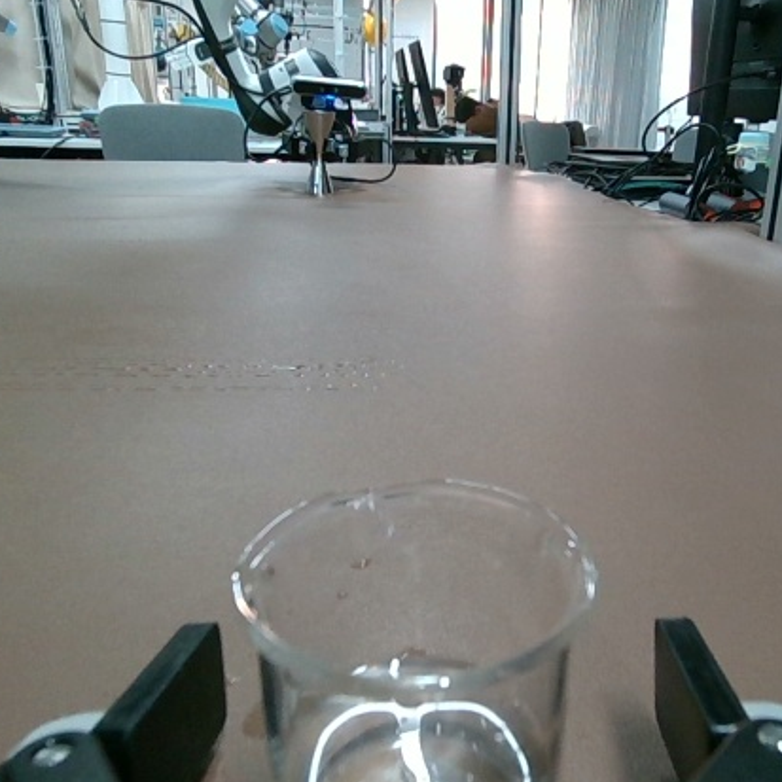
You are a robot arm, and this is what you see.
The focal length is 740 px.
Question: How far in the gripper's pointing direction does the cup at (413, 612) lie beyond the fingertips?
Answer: 1.8 cm

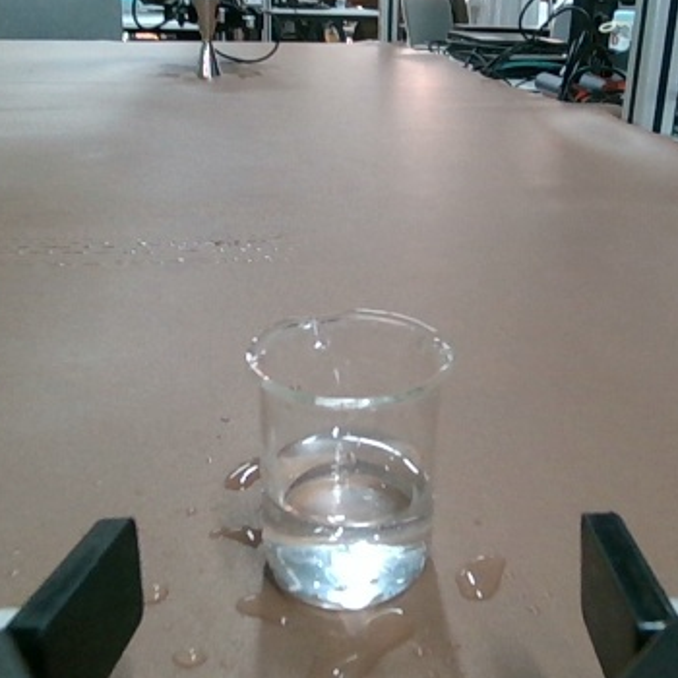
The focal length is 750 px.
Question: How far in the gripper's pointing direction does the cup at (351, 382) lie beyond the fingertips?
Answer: 4.2 cm

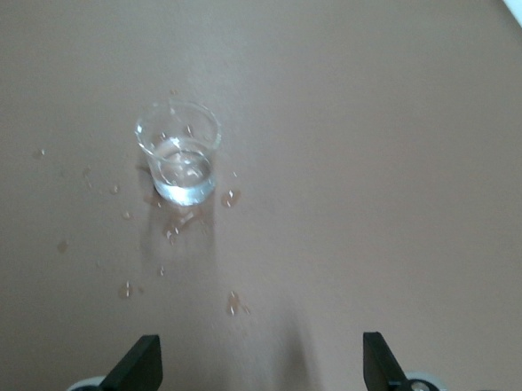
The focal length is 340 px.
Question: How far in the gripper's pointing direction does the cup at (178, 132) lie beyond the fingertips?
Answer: 12.6 cm

